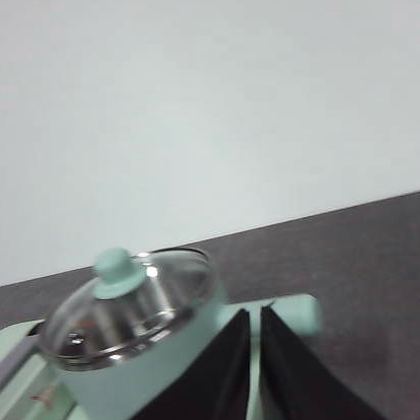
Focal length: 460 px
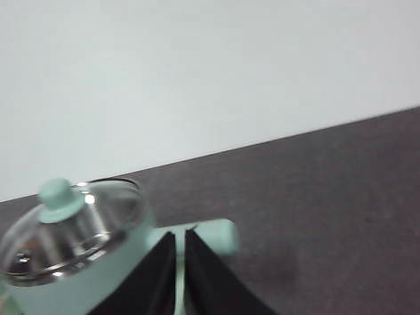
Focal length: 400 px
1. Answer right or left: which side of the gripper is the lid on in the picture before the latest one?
left
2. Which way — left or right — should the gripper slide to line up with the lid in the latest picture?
left
